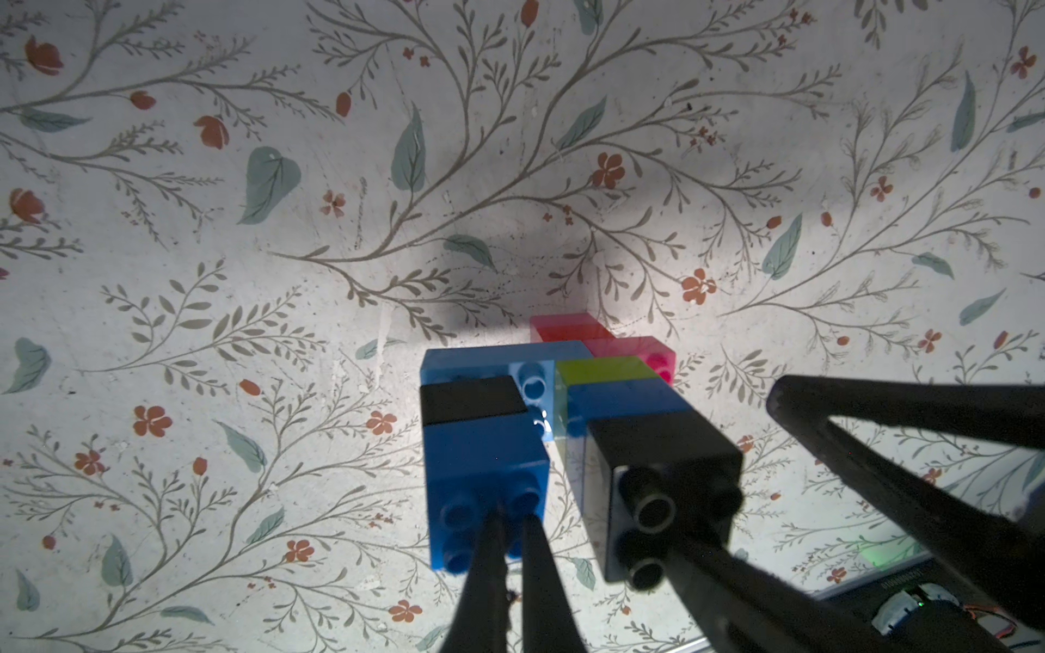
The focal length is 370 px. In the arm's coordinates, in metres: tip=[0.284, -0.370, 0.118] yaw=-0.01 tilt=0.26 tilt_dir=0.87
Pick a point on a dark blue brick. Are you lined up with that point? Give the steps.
Dark blue brick: at (486, 469)
Going straight down, the gripper lands at: (490, 375)
Gap right in the image ~ -0.009 m
Gap up in the image ~ 0.020 m (measured in the arm's xy plane; from this camera angle, the point appears below the landing spot)
Image right, in the arm's axes = (cos(yaw), sin(yaw)) = (cos(-0.01), sin(-0.01)) = (1.000, -0.010)
Image up, in the arm's axes = (-sin(yaw), cos(yaw)) = (0.010, 1.000)
Move = gap right * image right + gap up * image up = -0.009 * (1.000, -0.010) + 0.020 * (0.010, 1.000) = (-0.009, 0.020) m
Goal = tip + move = (0.284, -0.370) + (-0.009, 0.020) = (0.275, -0.350) m
Length of the move = sqrt((-0.009)**2 + 0.020**2) = 0.022 m
Lined up (within 0.02 m)? 0.022 >= 0.02, so no
